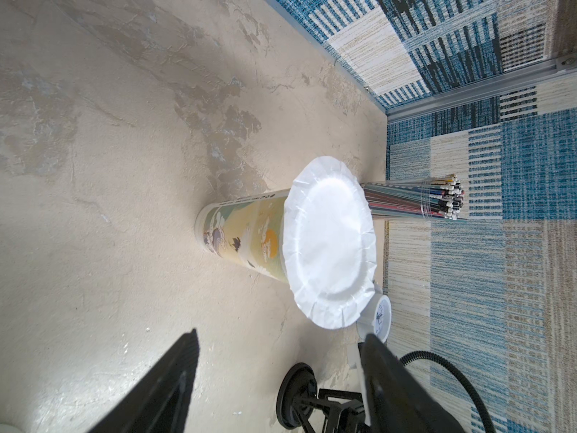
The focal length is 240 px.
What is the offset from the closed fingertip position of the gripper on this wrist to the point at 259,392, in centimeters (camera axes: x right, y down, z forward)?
(-4.0, 18.8, 25.6)

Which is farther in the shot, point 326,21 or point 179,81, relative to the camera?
point 326,21

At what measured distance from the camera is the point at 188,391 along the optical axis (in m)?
0.088

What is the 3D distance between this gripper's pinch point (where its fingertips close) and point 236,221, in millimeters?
133

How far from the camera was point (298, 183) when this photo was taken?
0.160 m

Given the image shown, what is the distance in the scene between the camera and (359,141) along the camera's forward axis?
1.877ft

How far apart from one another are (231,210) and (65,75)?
17.8 centimetres

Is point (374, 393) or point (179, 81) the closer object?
point (374, 393)

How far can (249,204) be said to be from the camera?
0.214 m

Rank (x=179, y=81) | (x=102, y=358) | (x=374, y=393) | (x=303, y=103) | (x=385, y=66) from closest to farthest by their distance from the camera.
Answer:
1. (x=374, y=393)
2. (x=102, y=358)
3. (x=179, y=81)
4. (x=303, y=103)
5. (x=385, y=66)

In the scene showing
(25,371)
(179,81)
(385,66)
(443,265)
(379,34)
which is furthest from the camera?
(443,265)

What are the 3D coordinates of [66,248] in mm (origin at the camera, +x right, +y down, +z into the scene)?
(-190, 25, 201)

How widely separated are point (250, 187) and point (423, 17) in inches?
16.99

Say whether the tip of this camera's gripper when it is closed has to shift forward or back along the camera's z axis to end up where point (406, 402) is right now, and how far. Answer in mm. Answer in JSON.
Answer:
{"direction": "back", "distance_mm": 30}

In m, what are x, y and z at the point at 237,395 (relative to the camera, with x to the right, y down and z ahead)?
(-0.069, 0.221, 0.324)

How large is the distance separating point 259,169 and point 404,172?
21.47 inches

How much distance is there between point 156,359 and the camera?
0.251m

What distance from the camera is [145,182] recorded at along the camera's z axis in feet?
0.805

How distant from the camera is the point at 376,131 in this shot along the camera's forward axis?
646mm

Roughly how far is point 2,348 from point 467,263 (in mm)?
785

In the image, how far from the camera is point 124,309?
23.2 centimetres

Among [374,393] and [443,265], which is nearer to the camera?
[374,393]

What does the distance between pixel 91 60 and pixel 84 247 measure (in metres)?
0.161

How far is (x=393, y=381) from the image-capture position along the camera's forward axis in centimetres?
7.3

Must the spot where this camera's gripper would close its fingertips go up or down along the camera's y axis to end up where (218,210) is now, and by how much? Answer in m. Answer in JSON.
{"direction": "up", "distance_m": 0.054}

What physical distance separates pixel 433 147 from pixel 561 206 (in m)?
0.282

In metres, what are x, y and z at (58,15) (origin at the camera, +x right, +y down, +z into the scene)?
(-0.198, -0.162, 0.196)
